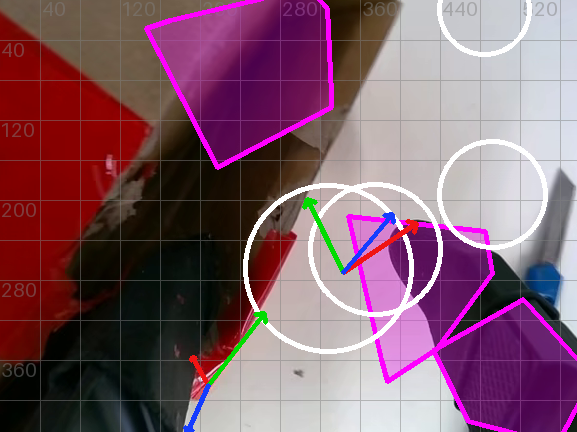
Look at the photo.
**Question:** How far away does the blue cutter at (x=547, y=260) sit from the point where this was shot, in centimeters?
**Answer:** 17 cm

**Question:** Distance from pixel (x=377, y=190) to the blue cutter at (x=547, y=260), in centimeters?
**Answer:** 9 cm

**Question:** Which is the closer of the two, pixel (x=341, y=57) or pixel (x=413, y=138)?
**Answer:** Pixel (x=341, y=57)

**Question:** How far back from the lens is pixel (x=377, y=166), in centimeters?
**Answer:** 15 cm

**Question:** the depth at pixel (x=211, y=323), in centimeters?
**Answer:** 9 cm

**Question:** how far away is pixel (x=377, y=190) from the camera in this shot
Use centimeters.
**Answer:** 15 cm

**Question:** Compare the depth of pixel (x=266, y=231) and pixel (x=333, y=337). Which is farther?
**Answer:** Pixel (x=333, y=337)

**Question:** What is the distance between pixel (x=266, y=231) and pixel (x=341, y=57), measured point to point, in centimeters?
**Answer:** 5 cm

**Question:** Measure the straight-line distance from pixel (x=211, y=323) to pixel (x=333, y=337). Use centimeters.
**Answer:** 8 cm

